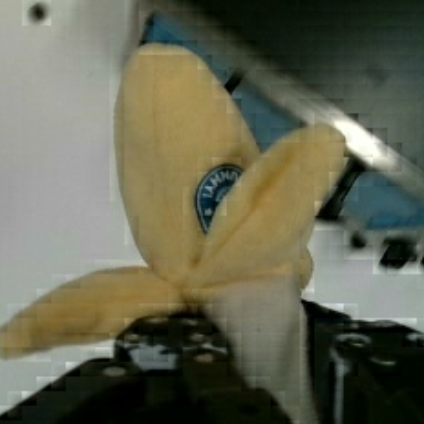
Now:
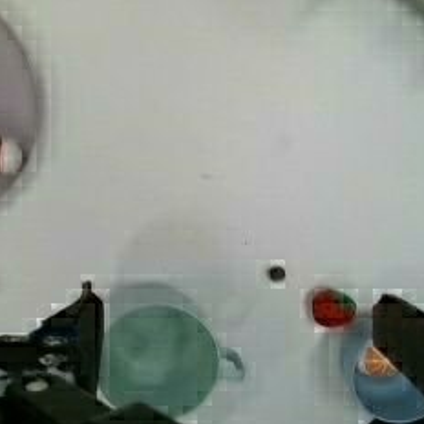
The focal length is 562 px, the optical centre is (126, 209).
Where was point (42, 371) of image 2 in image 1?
on the gripper
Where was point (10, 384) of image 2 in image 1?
on the gripper
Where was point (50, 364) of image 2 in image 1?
on the gripper
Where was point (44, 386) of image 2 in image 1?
on the gripper
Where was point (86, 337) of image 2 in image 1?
on the gripper
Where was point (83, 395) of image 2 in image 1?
on the gripper
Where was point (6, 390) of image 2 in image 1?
on the gripper
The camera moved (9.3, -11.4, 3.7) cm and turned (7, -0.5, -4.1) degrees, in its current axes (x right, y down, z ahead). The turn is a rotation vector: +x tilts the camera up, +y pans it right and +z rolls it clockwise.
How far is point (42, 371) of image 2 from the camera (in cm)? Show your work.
In image 1: it moves with the camera, so can't triangulate
Estimated depth: about 10.8 cm
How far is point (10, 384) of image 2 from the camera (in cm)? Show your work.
In image 1: it moves with the camera, so can't triangulate
Estimated depth: about 10.4 cm
